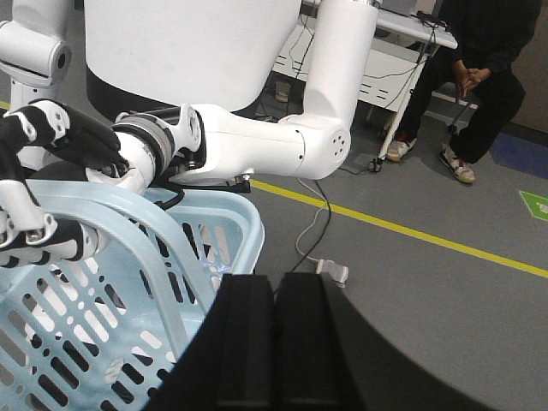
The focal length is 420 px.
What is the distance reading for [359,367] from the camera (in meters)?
0.077

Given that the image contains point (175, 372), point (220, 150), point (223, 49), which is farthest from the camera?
point (223, 49)

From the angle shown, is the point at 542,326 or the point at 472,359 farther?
the point at 542,326

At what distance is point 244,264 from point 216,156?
0.453 ft

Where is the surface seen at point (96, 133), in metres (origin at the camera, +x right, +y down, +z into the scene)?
(-0.114, -0.039, 0.273)

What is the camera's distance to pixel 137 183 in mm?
312

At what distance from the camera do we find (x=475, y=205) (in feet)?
7.898

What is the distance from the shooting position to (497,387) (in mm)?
1420

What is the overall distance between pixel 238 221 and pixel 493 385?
1410 mm

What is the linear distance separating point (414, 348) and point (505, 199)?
152.3 cm

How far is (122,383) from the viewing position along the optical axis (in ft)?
1.421

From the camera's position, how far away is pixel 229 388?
75mm

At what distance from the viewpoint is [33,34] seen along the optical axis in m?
0.655

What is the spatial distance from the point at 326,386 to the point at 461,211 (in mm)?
2449

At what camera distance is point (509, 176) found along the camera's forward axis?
2862 mm

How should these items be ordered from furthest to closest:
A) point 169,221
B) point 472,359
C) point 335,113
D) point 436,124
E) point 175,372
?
1. point 436,124
2. point 472,359
3. point 335,113
4. point 169,221
5. point 175,372

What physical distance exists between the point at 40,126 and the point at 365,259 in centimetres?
164.9

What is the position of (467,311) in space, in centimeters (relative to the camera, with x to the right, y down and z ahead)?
(76.7, 46.8, 167.9)

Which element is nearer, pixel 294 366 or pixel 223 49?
pixel 294 366

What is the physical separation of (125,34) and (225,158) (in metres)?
0.227

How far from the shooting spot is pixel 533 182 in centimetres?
288.8

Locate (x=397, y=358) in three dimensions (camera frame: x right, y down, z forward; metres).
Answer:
(0.023, 0.031, 0.080)

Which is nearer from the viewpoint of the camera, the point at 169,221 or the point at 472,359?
the point at 169,221
